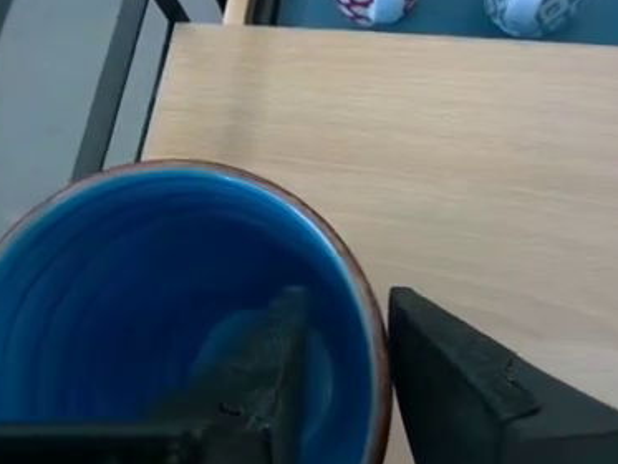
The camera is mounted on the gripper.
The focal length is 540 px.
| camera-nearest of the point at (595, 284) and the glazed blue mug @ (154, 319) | The glazed blue mug @ (154, 319) |
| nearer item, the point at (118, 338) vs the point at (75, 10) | The point at (118, 338) |
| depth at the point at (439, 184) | 20.4 centimetres |
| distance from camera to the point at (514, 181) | 20.1 centimetres |
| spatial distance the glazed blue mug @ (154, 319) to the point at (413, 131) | 12.6 centimetres |
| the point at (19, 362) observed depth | 10.2 centimetres |
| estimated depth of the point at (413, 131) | 21.1 centimetres |
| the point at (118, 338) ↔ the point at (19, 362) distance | 2.7 centimetres |
